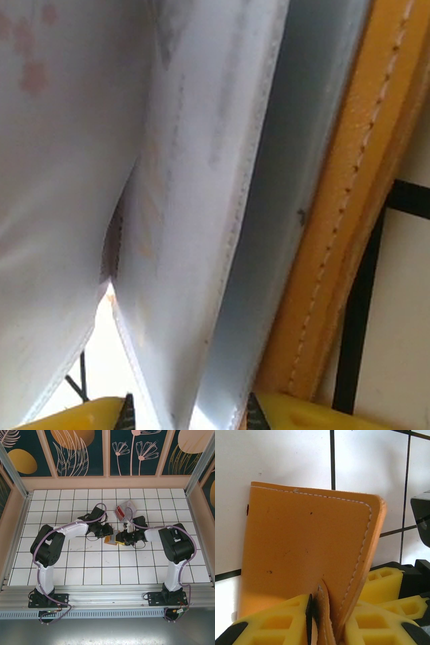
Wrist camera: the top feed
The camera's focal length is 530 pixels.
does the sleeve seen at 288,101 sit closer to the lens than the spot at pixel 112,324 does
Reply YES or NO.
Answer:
YES.
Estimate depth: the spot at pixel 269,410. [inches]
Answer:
3.2 inches.
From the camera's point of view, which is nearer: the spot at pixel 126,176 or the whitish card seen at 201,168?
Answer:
The whitish card seen at 201,168.
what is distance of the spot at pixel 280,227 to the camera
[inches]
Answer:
3.1 inches.
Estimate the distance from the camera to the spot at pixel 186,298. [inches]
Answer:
3.4 inches.
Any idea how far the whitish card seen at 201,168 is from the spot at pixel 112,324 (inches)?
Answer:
3.4 inches.
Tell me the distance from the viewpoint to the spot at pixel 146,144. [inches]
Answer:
3.6 inches.
